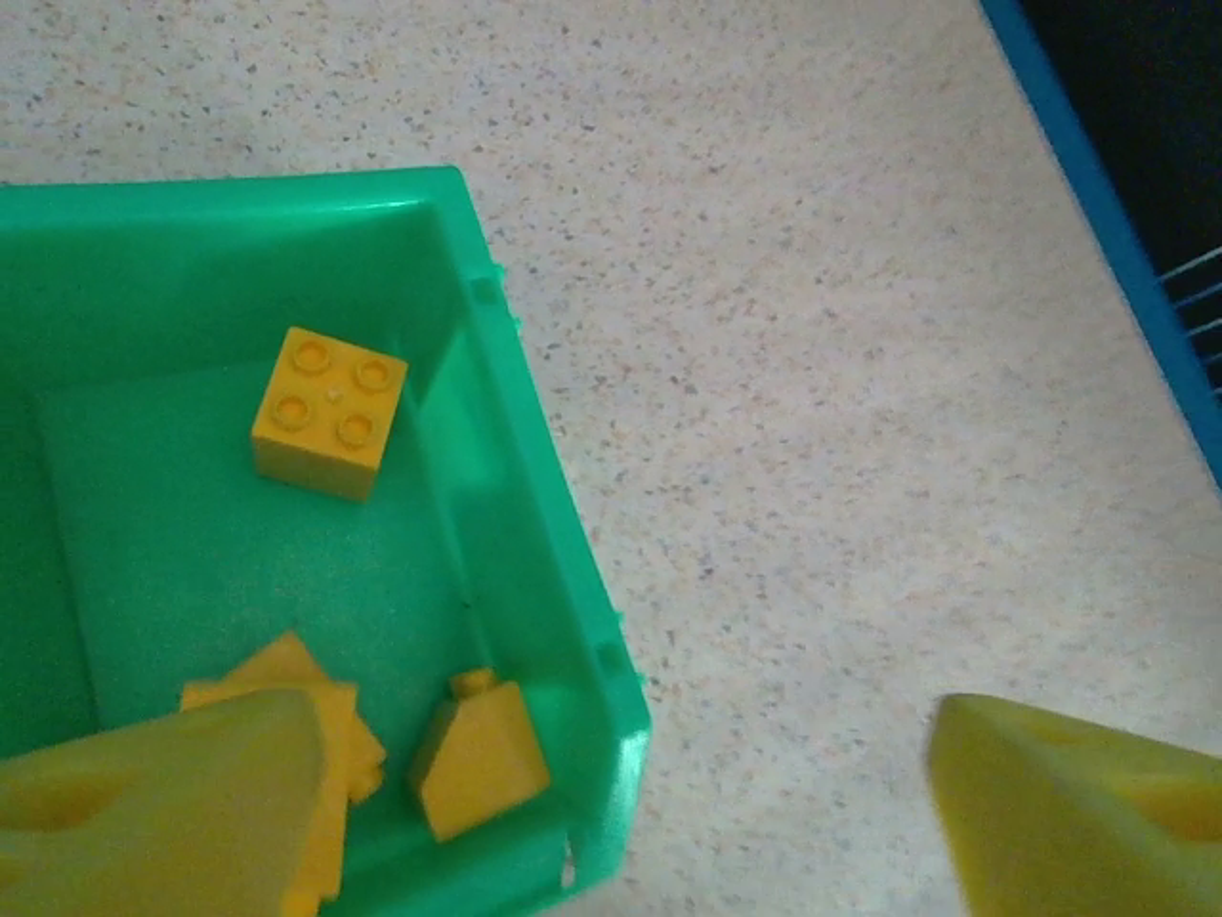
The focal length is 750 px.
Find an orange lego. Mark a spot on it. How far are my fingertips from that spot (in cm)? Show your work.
Where the fingertips would meet: at (621, 730), depth: about 9.3 cm
Orange lego: at (319, 430), depth: about 18.8 cm
Forward = object depth - fingertip depth = 18.8 - 9.3 = 9.5 cm
Right of the fingertips: about -7.5 cm
Down from the fingertips: about -4.1 cm
Distance = sqrt(forward^2 + right^2 + down^2) = sqrt(9.5^2 + (-7.5)^2 + (-4.1)^2) = 12.8 cm
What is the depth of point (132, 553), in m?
0.196
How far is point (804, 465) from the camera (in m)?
0.294
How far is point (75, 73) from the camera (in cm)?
23.3
